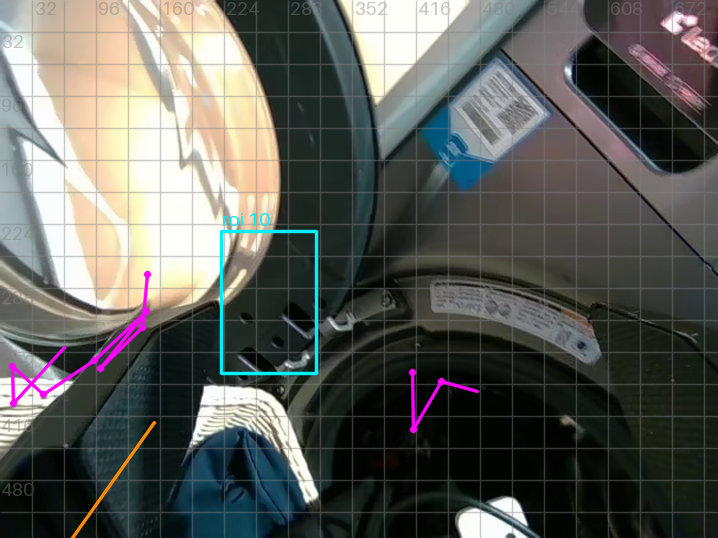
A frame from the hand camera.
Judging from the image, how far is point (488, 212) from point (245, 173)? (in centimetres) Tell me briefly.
I get 14.7 centimeters.

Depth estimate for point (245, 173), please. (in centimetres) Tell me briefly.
Close to 26.4 centimeters.

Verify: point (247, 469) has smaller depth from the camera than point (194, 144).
no

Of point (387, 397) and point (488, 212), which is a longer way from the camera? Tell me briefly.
Point (387, 397), by depth.

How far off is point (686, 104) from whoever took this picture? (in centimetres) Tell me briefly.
Depth: 20.6 centimeters.

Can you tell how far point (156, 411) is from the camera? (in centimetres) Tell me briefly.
Point (156, 411) sits about 8.0 centimeters away.

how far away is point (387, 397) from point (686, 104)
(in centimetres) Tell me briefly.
Straight line: 26.3 centimeters.

